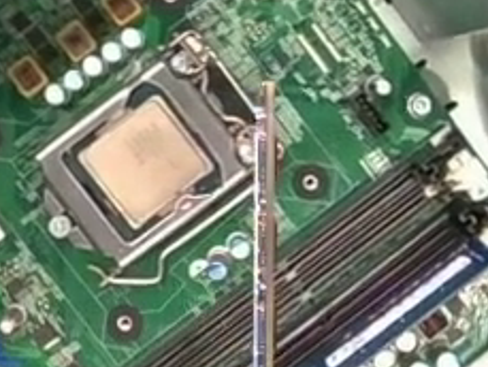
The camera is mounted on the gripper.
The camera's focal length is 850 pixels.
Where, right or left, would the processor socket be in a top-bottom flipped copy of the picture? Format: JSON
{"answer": "left"}
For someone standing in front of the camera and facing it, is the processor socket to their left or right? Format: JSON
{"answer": "right"}
